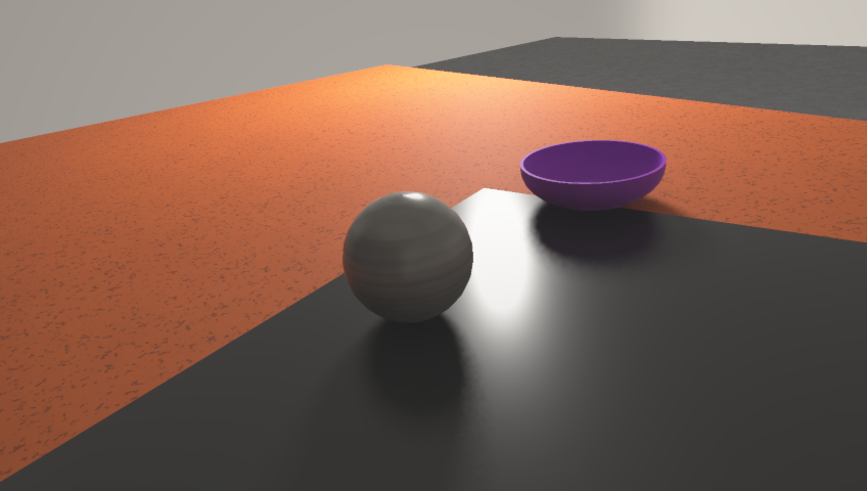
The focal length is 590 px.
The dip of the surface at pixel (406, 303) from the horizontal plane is 76°.
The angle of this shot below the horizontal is 25°.
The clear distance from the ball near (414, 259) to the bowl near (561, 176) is 4.0 inches.
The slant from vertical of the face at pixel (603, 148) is 9°.
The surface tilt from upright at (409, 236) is 40°.
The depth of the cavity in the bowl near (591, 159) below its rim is 1.0 inches.
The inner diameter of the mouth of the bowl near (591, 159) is 3.8 inches.
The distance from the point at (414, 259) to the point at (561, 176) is 9.0 inches.
